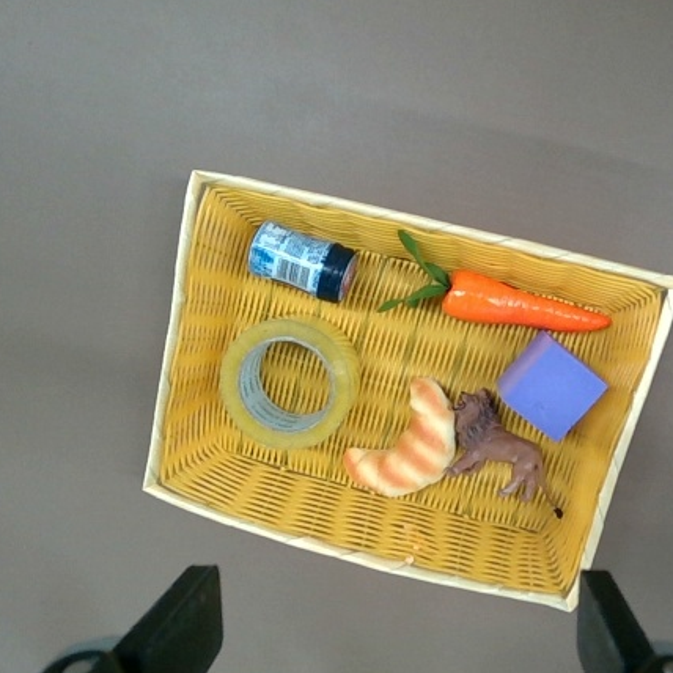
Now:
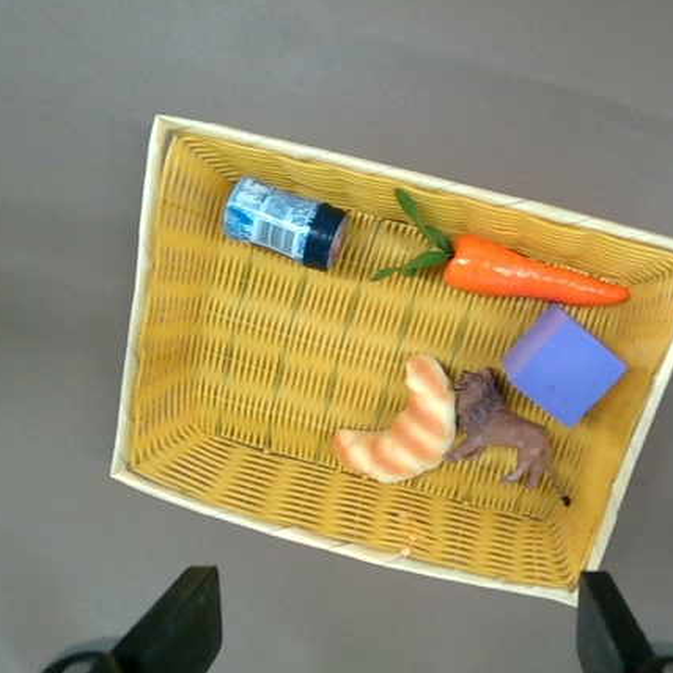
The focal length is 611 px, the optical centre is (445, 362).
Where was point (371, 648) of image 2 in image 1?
[379, 658]
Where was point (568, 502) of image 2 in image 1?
[560, 514]
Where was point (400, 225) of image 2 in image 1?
[403, 262]
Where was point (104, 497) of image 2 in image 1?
[135, 510]
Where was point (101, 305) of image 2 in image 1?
[137, 337]
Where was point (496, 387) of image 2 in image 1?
[491, 407]
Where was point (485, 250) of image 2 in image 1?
[478, 283]
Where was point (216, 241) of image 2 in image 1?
[241, 277]
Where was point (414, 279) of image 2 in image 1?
[416, 309]
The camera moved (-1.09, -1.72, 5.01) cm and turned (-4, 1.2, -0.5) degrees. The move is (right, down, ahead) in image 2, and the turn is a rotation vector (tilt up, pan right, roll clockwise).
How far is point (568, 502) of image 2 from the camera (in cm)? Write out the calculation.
In image 1: (560, 514)
Lens distortion: small
Without the rotation = (560, 514) rotated by (4, -1.2, 0.5) degrees = (544, 470)
Parallax in y = 470 - 502 = -32 px
Pixels from centre = 470 - 362 = 108 px
Depth = (focal length * move down - pixels from centre * move ahead) / parallax = (611 * (-1.72) - 108 * 5.01) / (-32) = (-1050.92 - 541.08) / (-32) = -1592 / (-32) = 49.8 cm
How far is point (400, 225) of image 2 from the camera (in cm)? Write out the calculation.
In image 1: (403, 262)
Lens distortion: small
Without the rotation = (403, 262) rotated by (4, -1.2, 0.5) degrees = (391, 217)
Parallax in x = 391 - 400 = -9 px, too small to triangulate
Estimated depth: about 47.1 cm
